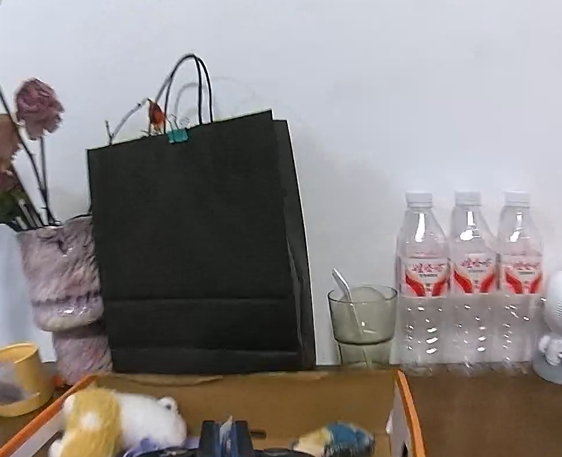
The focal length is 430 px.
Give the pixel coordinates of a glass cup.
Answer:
[361, 323]

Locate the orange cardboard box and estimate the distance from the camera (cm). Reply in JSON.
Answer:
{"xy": [413, 422], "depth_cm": 28.8}

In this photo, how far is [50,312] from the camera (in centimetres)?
52.7

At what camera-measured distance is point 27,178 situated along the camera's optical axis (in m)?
0.588

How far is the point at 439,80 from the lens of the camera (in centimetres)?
50.9

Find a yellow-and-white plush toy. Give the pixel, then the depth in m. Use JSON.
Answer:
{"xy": [112, 422], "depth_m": 0.341}

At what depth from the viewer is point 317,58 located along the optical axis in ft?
1.762

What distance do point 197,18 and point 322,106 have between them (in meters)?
0.217

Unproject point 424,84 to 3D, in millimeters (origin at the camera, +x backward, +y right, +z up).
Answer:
(-514, 183, 190)

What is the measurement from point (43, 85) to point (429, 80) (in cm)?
46.3

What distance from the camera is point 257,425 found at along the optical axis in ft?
1.322

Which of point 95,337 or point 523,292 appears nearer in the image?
point 523,292

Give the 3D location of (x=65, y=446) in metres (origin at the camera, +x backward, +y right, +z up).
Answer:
(-0.308, -0.187, -0.184)

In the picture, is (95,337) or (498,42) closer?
(498,42)

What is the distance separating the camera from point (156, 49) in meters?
0.577

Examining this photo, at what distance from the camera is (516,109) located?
0.491 metres

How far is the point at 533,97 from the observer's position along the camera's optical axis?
0.483 m

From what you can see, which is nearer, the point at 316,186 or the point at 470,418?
the point at 470,418

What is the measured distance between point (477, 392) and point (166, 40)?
0.617 meters

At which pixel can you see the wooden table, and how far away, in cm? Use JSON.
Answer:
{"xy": [543, 433], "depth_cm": 35.0}

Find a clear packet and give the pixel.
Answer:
(4, 381)

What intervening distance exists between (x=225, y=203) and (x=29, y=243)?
28.1 cm
